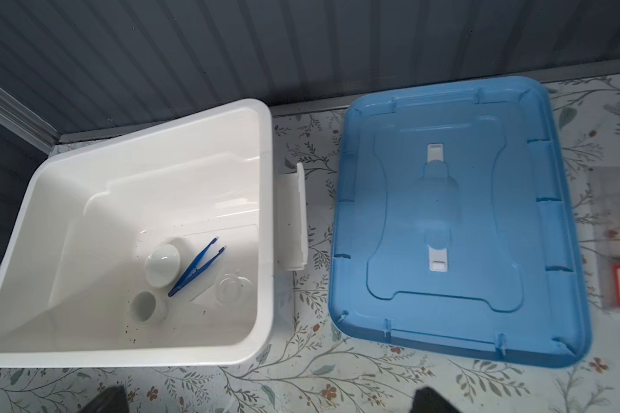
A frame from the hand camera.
Prompt: One statement says the blue lid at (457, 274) is right of the image centre; another says it is left. Which should be accepted, the first or the second?
Response: the first

Prompt: If an opening were sized for the white bin at (178, 184) but the smaller white dish at (164, 260) needed to pass through, would it be too wide or too narrow?
Response: too wide

Prompt: From a fixed spot the same distance from both, which of the white bin at (178, 184) or the smaller white dish at (164, 260) would need more zoom to fill the frame?
Response: the smaller white dish

Prompt: Which way should the blue lid slide to get farther from the centre of the photo, right or left?
Response: right

Prompt: The smaller white dish at (164, 260) lands on which side, left or right, if the image is flipped top-to-bottom?
Response: left

